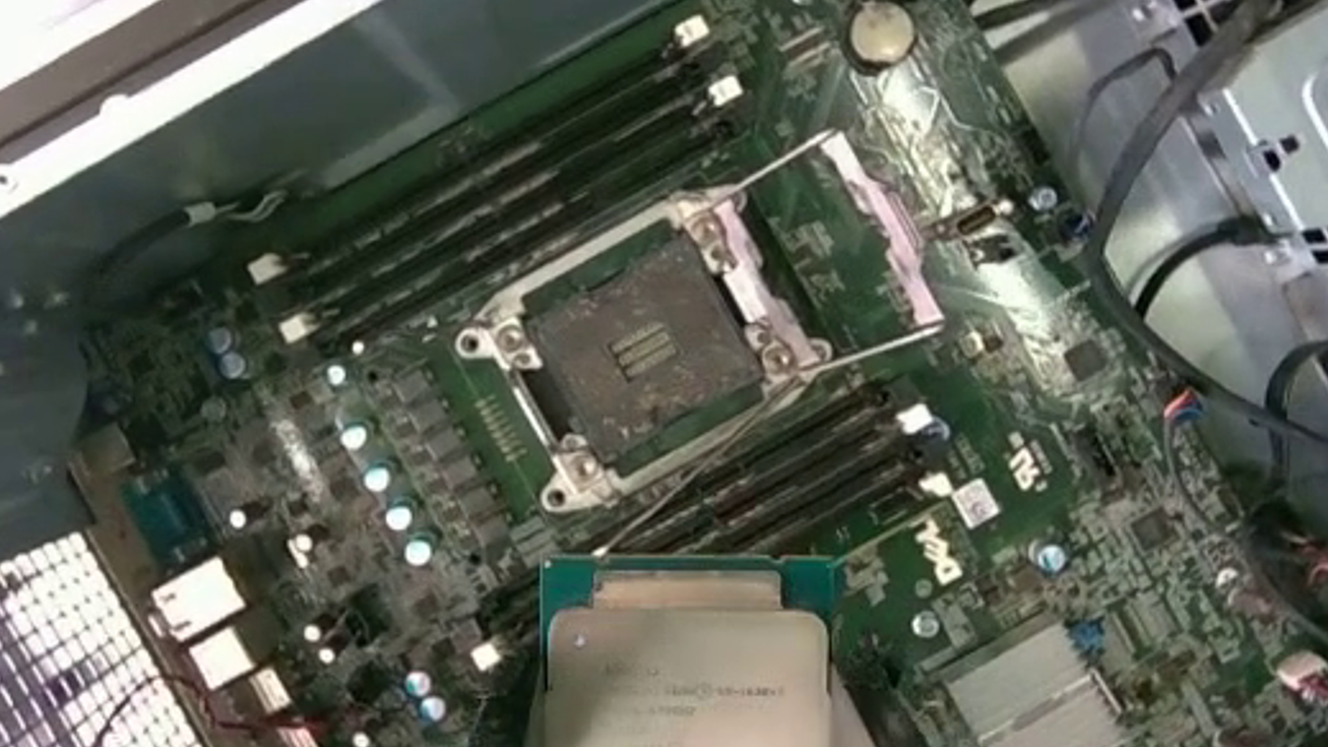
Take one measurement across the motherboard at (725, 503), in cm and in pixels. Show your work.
Real span ≈ 28.9 cm
Endpoints: (280, 733), (1101, 310)
Span in the image = √((1101 − 280)² + (733 − 310)²) = 924 px
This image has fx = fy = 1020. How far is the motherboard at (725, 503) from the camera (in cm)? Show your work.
Distance from the camera = focal length × real span / span in the image = 1020 × 28.9 / 924 = 31.9 cm
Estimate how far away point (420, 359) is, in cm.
32.1
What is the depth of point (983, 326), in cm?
32.4
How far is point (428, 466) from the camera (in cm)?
32.3
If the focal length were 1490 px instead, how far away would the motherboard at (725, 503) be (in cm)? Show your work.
Distance from the camera = focal length × real span / span in the image = 1490 × 28.9 / 924 = 46.6 cm
